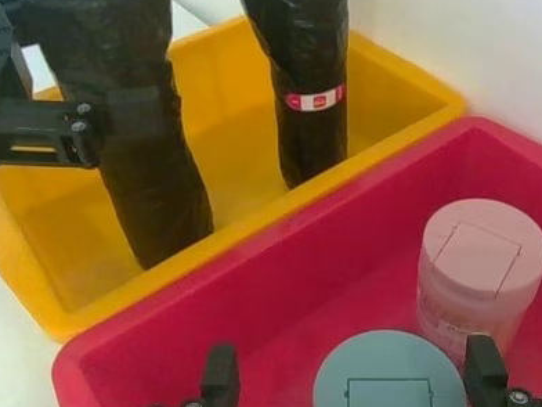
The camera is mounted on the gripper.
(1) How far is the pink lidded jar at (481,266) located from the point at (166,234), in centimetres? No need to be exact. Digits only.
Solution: 16
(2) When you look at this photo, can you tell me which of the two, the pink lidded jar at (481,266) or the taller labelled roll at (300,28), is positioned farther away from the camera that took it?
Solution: taller labelled roll
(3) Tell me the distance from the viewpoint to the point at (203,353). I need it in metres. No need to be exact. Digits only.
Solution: 0.25
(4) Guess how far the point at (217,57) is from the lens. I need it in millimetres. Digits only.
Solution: 391
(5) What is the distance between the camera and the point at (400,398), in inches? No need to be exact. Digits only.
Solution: 6
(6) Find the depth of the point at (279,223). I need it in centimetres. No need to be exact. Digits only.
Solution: 25
